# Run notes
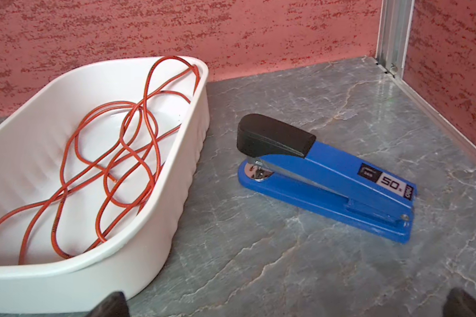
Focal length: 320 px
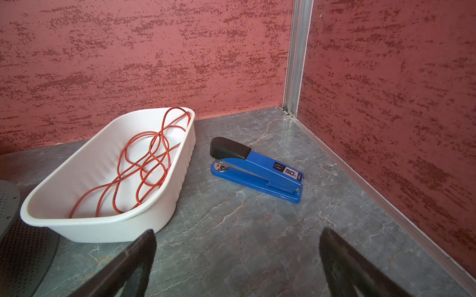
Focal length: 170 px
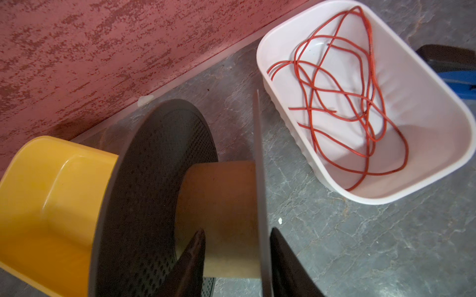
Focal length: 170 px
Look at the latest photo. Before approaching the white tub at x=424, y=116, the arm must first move 24 cm to the right and 2 cm up.
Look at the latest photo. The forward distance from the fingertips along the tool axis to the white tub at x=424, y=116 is 13 cm.
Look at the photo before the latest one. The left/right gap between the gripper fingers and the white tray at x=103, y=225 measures 13 cm to the left.
